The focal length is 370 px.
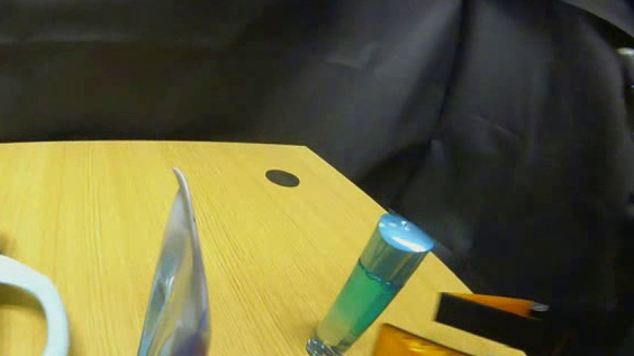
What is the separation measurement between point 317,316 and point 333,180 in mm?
337

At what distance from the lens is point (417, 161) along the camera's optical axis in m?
0.785

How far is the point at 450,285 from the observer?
0.445 meters

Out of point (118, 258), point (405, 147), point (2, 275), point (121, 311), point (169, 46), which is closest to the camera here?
point (2, 275)

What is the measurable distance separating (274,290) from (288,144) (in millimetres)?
435

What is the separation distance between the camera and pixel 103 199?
1.160ft

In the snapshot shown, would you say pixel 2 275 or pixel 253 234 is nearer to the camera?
pixel 2 275

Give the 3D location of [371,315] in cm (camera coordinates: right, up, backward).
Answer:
(4.3, -9.9, -22.6)

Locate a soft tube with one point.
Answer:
(174, 313)

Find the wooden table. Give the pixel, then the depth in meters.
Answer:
(129, 201), 0.367 meters

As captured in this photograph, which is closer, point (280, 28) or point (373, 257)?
point (373, 257)

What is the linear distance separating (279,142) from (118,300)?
1.648 feet

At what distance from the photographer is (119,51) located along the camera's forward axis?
436 mm

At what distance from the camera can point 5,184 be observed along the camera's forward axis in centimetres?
30.6

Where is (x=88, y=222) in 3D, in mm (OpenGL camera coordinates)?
(-228, -50, -306)

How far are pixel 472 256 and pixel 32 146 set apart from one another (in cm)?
98.9

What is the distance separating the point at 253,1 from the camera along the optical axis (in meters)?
0.513

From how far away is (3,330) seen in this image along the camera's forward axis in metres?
0.156

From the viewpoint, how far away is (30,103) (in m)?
0.390
